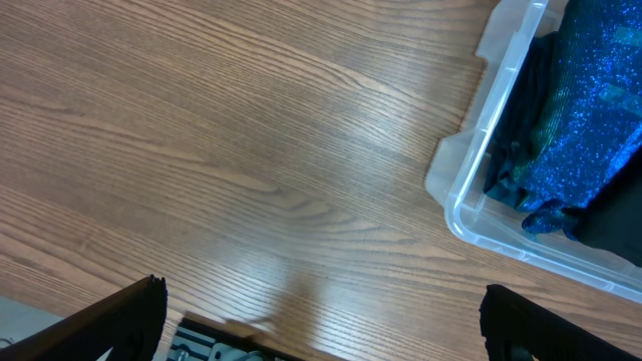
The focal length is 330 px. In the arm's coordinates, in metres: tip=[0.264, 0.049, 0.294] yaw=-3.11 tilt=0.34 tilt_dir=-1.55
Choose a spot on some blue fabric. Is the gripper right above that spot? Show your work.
Blue fabric: at (588, 110)
Going straight down, the gripper lands at: (321, 181)
Gap right in the picture ~ 0.221 m
Gap up in the picture ~ 0.075 m
Picture right, in the arm's axes = (cos(yaw), sin(yaw)) = (cos(-3.11), sin(-3.11)) = (-1.000, -0.032)
Picture up, in the arm's axes = (-sin(yaw), cos(yaw)) = (0.032, -1.000)
Move = gap right * picture right + gap up * picture up = 0.221 * (-1.000, -0.032) + 0.075 * (0.032, -1.000) = (-0.219, -0.082) m
New position = tip + move = (0.264, 0.049) + (-0.219, -0.082) = (0.045, -0.033) m
Distance to move = sqrt((-0.219)**2 + (-0.082)**2) = 0.234 m
Lined up (within 0.02 m)? 0.234 >= 0.02, so no
